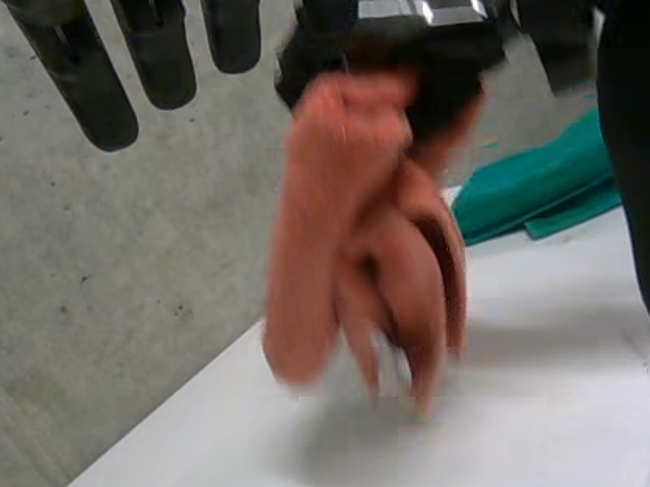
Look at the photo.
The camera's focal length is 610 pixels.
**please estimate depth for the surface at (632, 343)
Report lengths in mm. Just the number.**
406

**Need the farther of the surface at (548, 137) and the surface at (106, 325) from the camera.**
surface at (548, 137)

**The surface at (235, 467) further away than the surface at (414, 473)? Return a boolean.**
true

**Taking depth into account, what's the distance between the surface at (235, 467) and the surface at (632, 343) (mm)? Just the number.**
322

